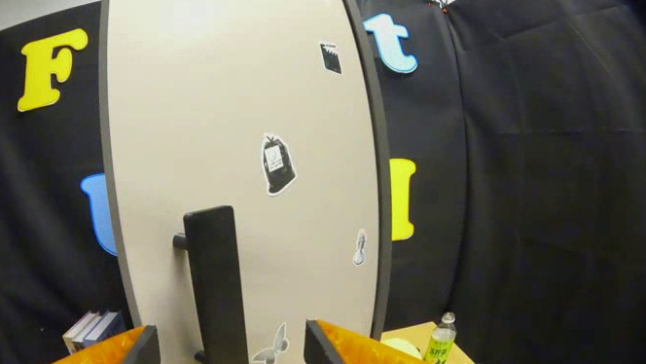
I'm trying to figure out if the green label at 438,347 or the surface at 476,96 is closer to the camera. Which?
the green label at 438,347

am i right that the surface at 23,44 is further from camera than the surface at 410,361
yes

Relative to the camera, is the surface at 26,298 farther off than the surface at 410,294?
no

